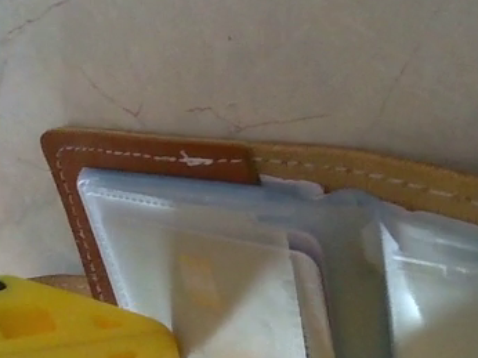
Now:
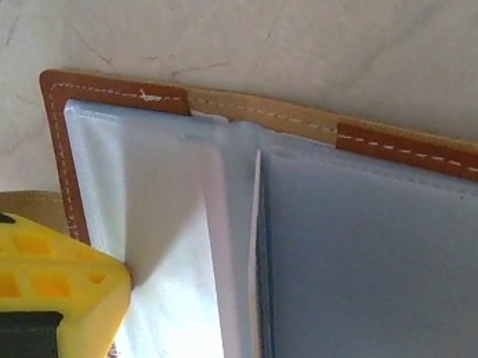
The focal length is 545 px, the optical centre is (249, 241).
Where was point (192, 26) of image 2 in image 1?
[265, 63]
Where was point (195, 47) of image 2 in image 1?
[270, 93]
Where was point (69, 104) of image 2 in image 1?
[84, 175]
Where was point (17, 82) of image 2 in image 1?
[15, 141]
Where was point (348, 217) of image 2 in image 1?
out of view
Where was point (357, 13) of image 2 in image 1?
out of view
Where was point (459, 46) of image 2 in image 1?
out of view
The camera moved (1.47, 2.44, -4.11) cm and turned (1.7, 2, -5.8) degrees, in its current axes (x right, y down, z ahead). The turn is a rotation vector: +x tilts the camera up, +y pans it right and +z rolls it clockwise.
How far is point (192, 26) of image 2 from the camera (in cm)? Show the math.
In image 1: (265, 63)
Lens distortion: small
With the camera's turn undone = (265, 63) rotated by (-1.7, -2, 5.8) degrees = (263, 82)
Disparity in x = 263 - 192 = 71 px
Pixels from centre = 263 - 249 = 14 px
Depth = (focal length · move right - pixels from centre · move ahead) / disparity = (545 · 1.47 - 14 · (-4.11)) / 71 = (801.15 - (-57.54)) / 71 = 858.69 / 71 = 12.1 cm
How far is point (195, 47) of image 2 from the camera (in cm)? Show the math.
In image 1: (270, 93)
Lens distortion: small
With the camera's turn undone = (270, 93) rotated by (-1.7, -2, 5.8) degrees = (265, 112)
Disparity in x = 265 - 195 = 70 px
Pixels from centre = 265 - 249 = 16 px
Depth = (focal length · move right - pixels from centre · move ahead) / disparity = (545 · 1.47 - 16 · (-4.11)) / 70 = (801.15 - (-65.76)) / 70 = 866.91 / 70 = 12.4 cm
